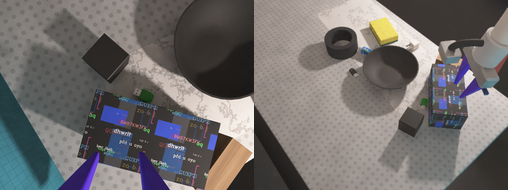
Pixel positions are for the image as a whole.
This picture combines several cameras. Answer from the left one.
does the point at (56, 172) sit closer to the lens than the cube at pixel (106, 58) does
Yes or no?
No
closer to camera: the bowl at pixel (217, 47) or the box at pixel (152, 135)?
box
Can you tell how far the USB stick at pixel (144, 95) is from the camera, in centimeters? Round it. Leave out the unit.
23
